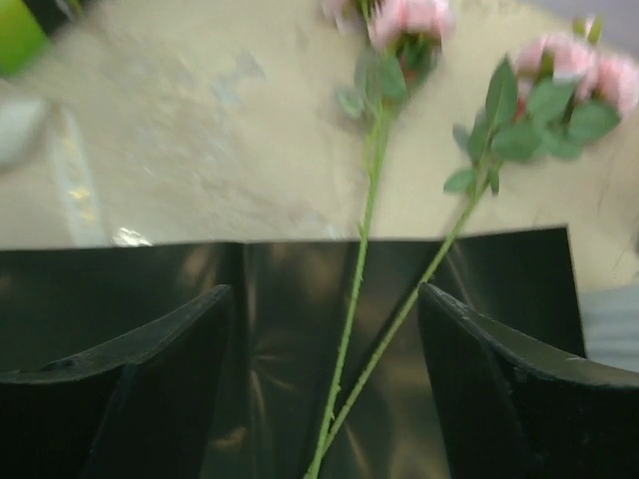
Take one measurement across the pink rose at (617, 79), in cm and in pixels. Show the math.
True size: about 4.9 cm
Edges: (617, 56), (617, 109)
Size in the image = 109 - 56 = 53 px
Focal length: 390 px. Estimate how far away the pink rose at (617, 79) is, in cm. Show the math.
Depth = focal length * true size / size in the image = 390 * 4.9 / 53 = 36.1 cm
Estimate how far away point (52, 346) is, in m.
0.267
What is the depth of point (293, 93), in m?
0.358
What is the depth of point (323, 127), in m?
0.354
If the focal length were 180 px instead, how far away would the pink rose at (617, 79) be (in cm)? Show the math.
Depth = focal length * true size / size in the image = 180 * 4.9 / 53 = 16.6 cm
